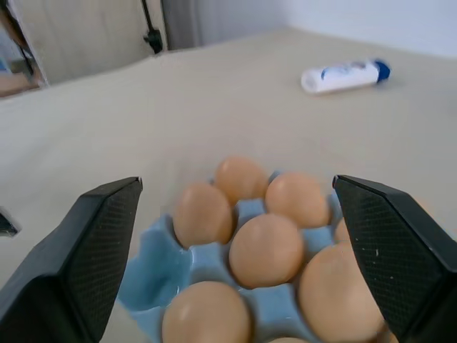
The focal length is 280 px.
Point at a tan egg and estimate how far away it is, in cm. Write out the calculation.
Position in the image: (203, 217)
Edges: (174, 217), (231, 210)
Size in pixels = √((231 - 174)² + (217 - 210)²) = 57 px
Physical size ≈ 3.9 cm
Depth = focal length · physical size / size in pixels = 280 · 3.9 / 57 = 19.2 cm
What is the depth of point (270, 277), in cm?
14.6
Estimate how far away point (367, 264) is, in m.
0.08
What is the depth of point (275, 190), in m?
0.20
